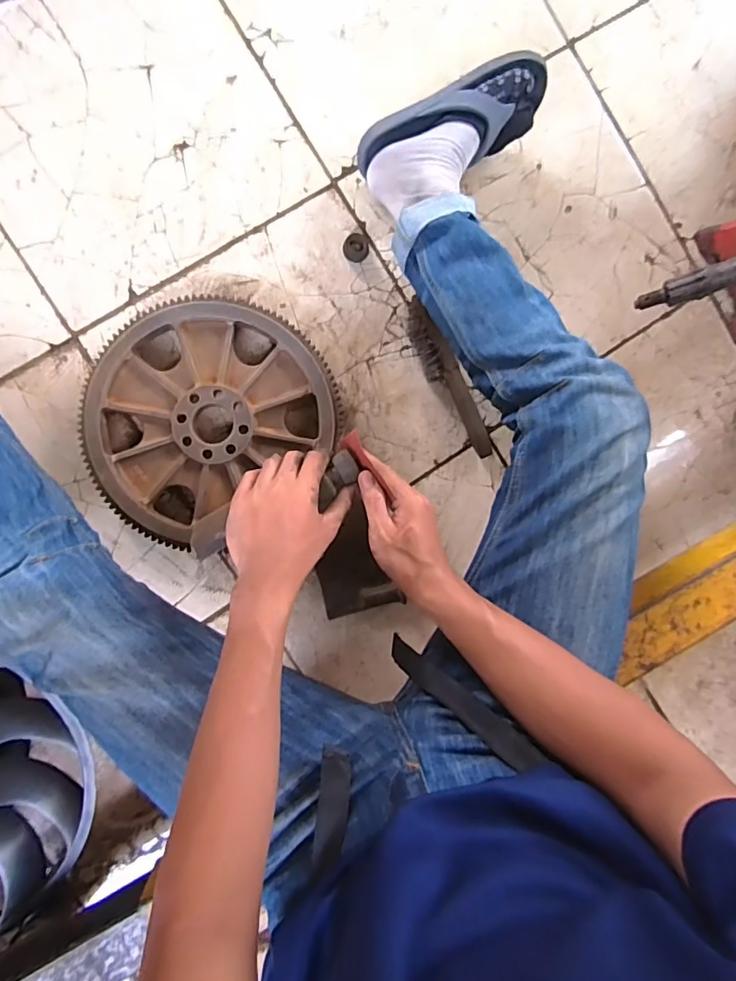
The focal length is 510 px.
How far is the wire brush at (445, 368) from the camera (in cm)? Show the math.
Edges: (409, 304), (486, 458)
True span across the view: about 24.1 cm
Span in pixels = sqrt((486 - 409)^2 + (458 - 304)^2) = 172 px
Distance = focal length * true span / span in pixels = 510 * 24.1 / 172 = 71.5 cm
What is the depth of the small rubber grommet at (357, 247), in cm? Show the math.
Edges: (356, 232), (356, 263)
True span across the view: about 4.4 cm
Span in pixels = 263 - 232 = 31 px
Distance = focal length * true span / span in pixels = 510 * 4.4 / 31 = 72.4 cm
